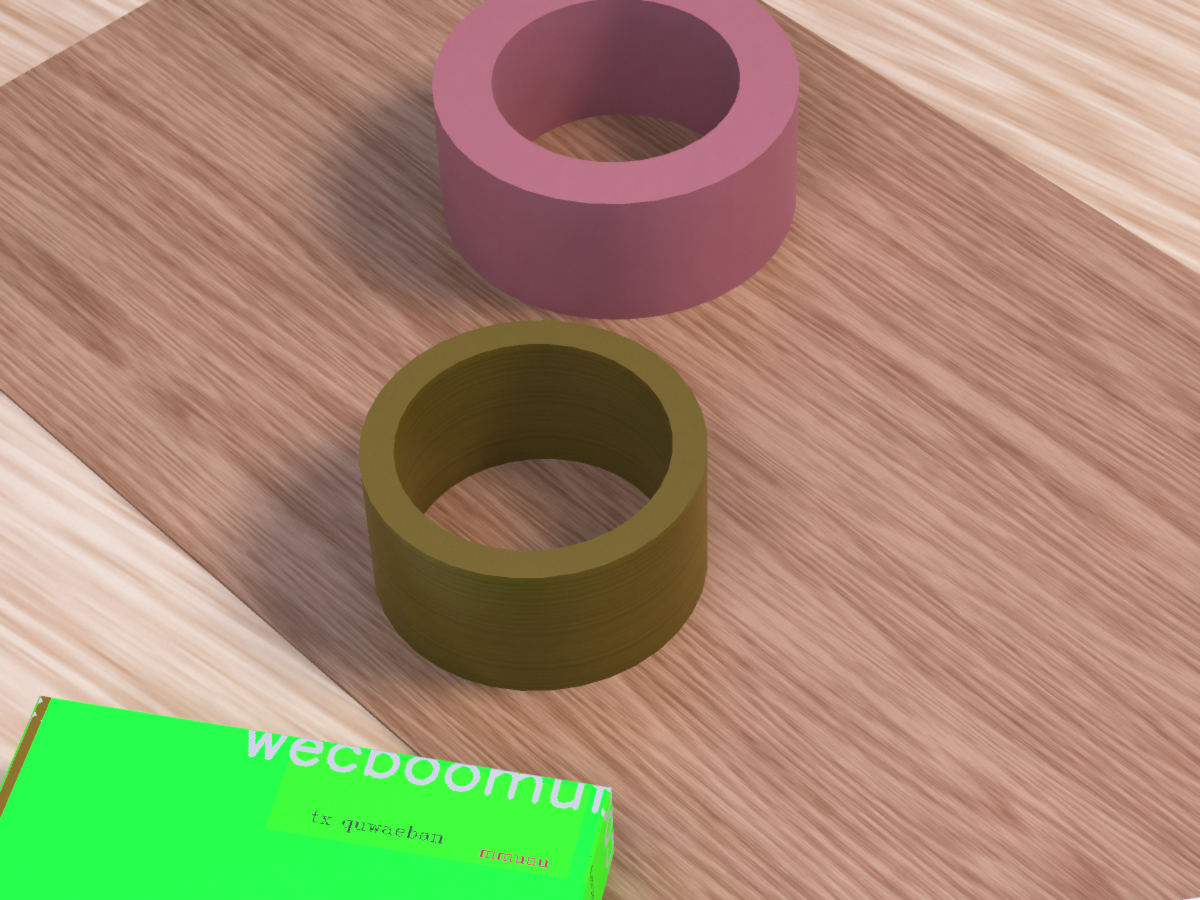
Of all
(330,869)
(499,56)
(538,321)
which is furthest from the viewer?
(499,56)

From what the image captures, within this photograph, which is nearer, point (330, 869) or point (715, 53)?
point (330, 869)

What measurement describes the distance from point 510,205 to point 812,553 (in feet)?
0.46

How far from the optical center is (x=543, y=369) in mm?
847

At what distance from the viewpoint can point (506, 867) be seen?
2.440 ft

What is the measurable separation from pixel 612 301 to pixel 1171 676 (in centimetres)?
20.7

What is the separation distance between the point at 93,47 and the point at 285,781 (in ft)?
1.11

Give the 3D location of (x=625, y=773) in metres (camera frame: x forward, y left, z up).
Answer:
(0.798, -0.007, -0.086)

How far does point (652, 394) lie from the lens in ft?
2.72

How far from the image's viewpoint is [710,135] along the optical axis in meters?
0.90

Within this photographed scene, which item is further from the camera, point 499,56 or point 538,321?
point 499,56

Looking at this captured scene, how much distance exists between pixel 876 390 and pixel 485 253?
5.01 inches

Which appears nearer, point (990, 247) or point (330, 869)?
point (330, 869)

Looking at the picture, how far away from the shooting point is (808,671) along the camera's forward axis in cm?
82.0

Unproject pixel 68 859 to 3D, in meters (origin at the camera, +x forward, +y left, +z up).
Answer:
(0.749, 0.133, -0.102)

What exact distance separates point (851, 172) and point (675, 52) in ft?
0.22

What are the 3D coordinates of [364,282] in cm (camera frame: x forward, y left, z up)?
(92.7, 7.3, 5.2)

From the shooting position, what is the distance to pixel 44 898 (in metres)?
0.74

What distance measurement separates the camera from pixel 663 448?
836 millimetres

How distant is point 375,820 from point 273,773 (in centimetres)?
3.1

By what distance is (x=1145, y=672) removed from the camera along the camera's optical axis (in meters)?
0.82

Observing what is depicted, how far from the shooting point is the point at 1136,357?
2.941ft

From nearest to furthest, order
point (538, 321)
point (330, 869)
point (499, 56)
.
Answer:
point (330, 869) < point (538, 321) < point (499, 56)
